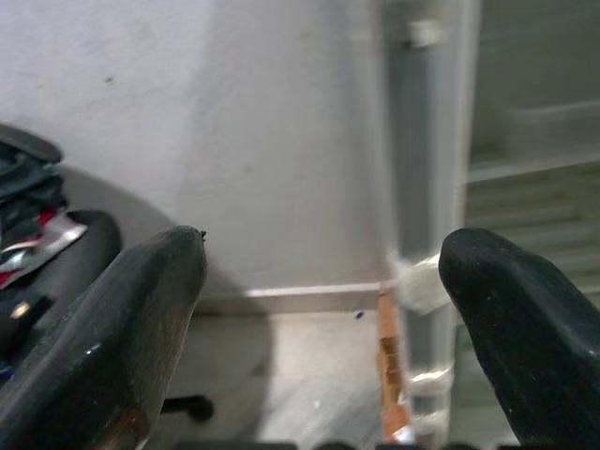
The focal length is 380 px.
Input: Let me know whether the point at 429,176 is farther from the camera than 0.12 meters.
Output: yes
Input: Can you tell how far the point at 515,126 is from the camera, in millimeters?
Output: 243 millimeters
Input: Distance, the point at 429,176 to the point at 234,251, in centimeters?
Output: 73.6 centimeters
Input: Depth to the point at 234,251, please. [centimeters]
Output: 86.9 centimeters
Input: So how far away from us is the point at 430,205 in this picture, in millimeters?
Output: 179 millimeters
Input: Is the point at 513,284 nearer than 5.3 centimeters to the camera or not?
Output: no
